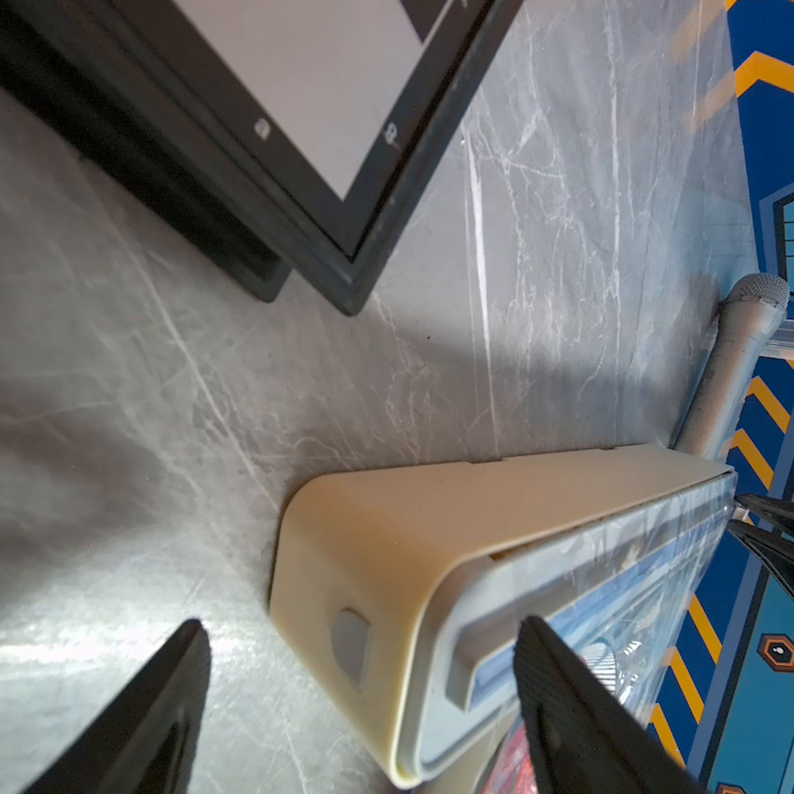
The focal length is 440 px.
Horizontally, the chessboard at [294, 103] is offset from the gripper to the left.
Projected onto the approach axis, the distance from the fingertips to the plastic wrap box at [433, 522] comes to 3 centimetres.
In the tool frame, the up-or-down offset from the tool line to the chessboard at [294, 103] is 9 centimetres up.
